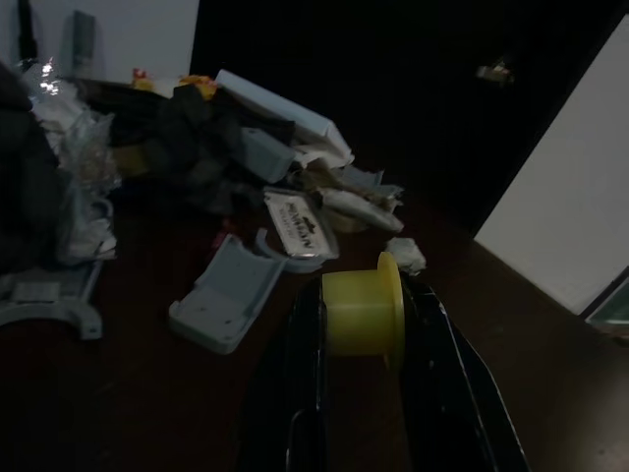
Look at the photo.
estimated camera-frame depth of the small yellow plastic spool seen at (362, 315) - 4 in.
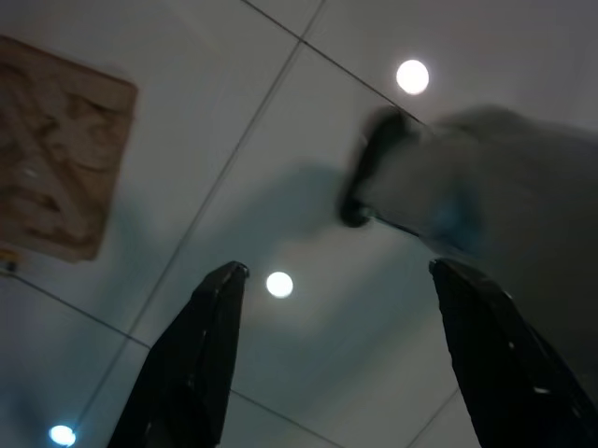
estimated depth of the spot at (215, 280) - 4 in.
